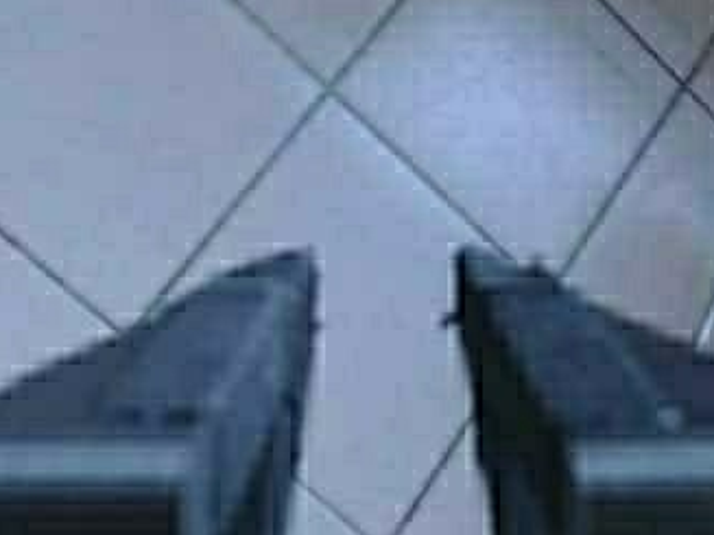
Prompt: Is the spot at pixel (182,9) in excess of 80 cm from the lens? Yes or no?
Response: yes

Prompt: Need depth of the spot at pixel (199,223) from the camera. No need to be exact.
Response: 128 cm

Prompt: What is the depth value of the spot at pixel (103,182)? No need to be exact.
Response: 125 cm

